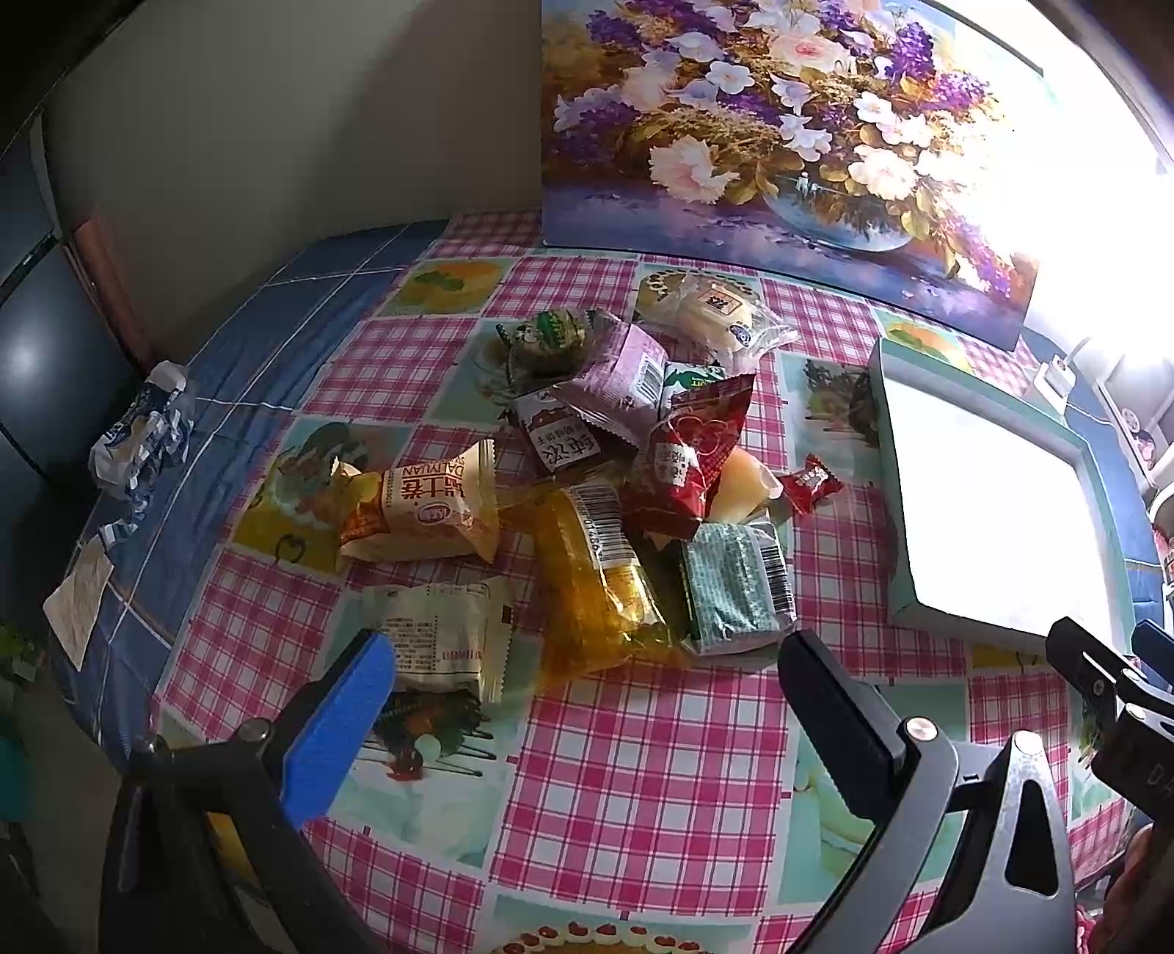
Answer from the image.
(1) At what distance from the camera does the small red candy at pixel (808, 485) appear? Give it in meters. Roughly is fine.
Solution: 0.24 m.
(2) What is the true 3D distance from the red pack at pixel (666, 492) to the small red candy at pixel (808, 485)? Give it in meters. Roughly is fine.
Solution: 0.10 m.
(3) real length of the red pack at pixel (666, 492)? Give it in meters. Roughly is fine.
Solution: 0.08 m.
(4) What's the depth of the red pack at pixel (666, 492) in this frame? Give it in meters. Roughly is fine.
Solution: 0.19 m.
